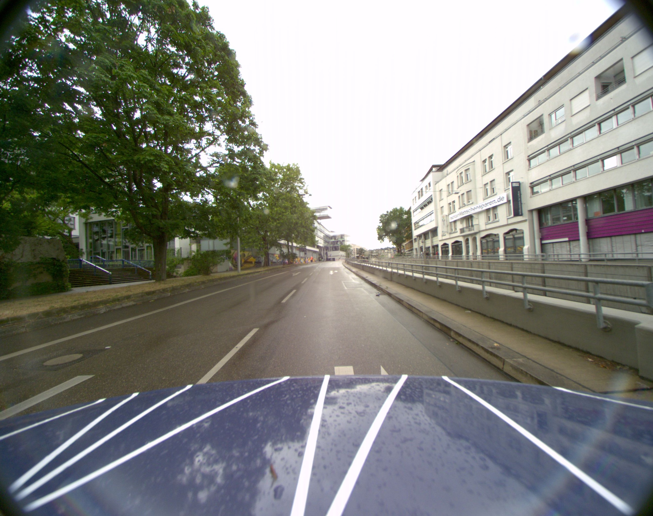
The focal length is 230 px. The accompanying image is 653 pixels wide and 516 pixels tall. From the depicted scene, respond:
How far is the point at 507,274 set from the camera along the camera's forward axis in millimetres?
14528

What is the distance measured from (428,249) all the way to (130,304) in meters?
62.2

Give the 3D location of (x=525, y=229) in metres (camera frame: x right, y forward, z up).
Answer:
(22.53, 26.16, 3.50)

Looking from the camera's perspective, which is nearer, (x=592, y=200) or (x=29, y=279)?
(x=29, y=279)

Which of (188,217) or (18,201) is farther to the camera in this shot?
(188,217)

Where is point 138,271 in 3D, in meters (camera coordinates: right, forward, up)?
(-19.80, 23.94, -1.11)

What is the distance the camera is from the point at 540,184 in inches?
952

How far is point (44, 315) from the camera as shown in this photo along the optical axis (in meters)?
6.68

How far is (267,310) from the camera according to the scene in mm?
7651

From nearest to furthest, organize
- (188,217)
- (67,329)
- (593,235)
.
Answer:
(67,329), (188,217), (593,235)

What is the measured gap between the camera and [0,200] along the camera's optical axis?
7135 millimetres

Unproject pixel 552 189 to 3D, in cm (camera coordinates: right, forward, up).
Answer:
(2245, 2291, 705)

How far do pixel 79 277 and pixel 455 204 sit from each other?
4930 centimetres

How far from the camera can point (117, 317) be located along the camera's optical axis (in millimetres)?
7377

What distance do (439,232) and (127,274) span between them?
160 ft

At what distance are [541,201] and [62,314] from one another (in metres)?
35.9

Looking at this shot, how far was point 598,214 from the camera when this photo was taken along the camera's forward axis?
20.1 meters

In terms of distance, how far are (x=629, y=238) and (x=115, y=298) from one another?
33309mm

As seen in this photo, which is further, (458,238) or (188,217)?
(458,238)

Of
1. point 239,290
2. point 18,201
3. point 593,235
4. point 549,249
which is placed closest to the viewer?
point 18,201

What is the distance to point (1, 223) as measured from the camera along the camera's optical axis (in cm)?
668

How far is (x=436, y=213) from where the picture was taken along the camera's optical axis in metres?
46.3

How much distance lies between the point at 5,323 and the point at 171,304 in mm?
3940
